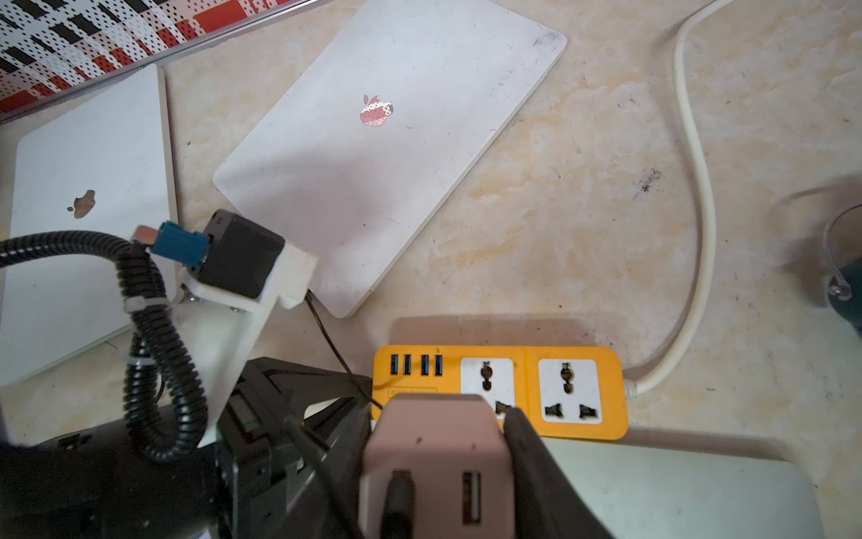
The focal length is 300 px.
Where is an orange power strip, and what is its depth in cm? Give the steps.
Pixel: (564, 384)
Opposite edges: (373, 391), (624, 393)
Size in pixels = √((624 - 373)² + (393 - 391)²) = 251 px
True size ≈ 15.7 cm
Depth = focal length × true size / size in pixels = 300 × 15.7 / 251 = 18.8 cm
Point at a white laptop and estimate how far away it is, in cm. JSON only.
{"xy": [348, 165], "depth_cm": 28.1}
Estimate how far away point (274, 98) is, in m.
0.342
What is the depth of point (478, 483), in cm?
7.6
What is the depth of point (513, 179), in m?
0.260
